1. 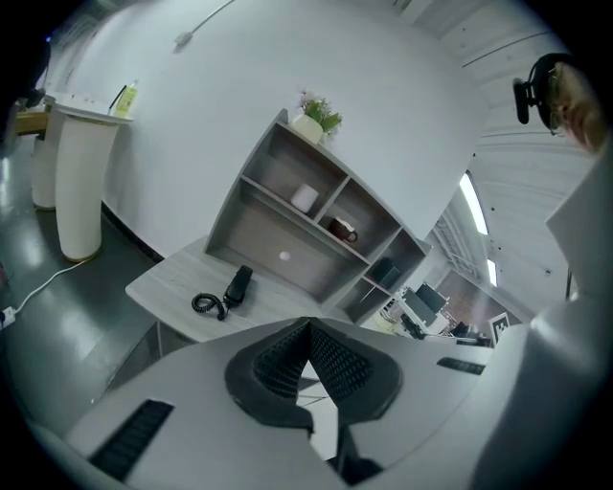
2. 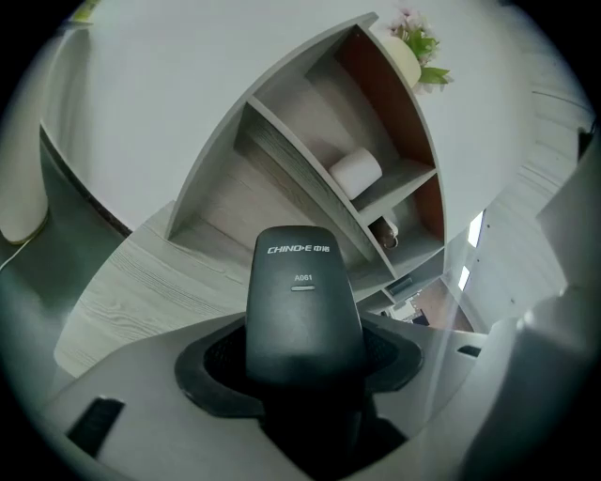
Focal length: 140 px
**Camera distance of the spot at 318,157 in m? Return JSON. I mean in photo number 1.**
{"result_m": 0.48}

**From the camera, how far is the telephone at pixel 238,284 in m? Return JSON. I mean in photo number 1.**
{"result_m": 0.42}

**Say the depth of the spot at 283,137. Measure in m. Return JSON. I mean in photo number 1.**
{"result_m": 0.47}

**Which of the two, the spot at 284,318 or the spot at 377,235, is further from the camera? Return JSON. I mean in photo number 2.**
{"result": "spot at 377,235"}

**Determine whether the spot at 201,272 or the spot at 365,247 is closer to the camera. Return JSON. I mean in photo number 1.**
{"result": "spot at 201,272"}

